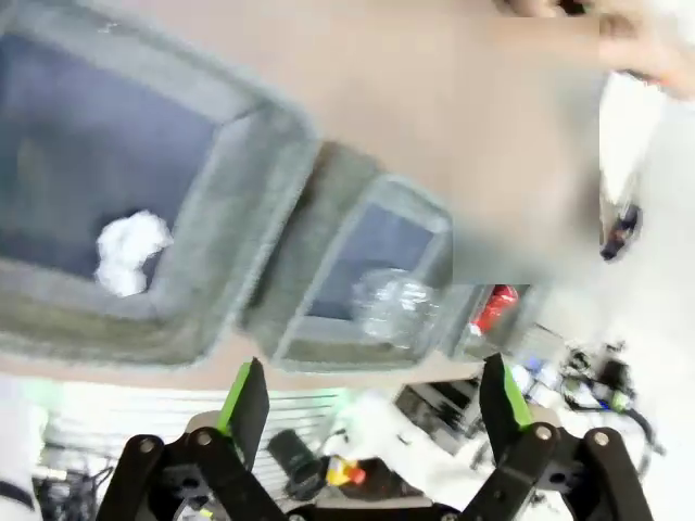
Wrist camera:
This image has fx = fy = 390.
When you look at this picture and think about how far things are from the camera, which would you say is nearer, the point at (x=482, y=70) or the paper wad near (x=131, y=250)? That's the paper wad near (x=131, y=250).
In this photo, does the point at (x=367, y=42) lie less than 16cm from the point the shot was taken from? no
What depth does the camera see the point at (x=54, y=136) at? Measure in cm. Its depth is about 21.7cm.
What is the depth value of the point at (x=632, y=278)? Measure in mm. The point at (x=632, y=278) sits about 2748mm away.
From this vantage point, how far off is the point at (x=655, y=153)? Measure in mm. Around 2135mm.
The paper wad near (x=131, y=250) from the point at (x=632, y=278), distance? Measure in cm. They're about 355.9cm apart.
